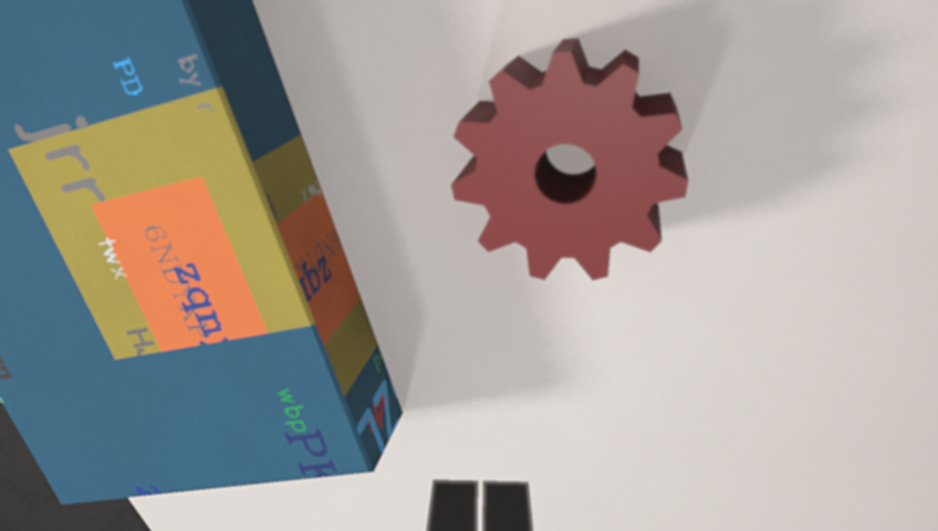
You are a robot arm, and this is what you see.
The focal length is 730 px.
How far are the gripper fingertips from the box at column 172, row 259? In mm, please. 92 millimeters
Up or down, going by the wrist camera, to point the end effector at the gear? up
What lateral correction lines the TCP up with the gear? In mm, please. 14 millimeters right
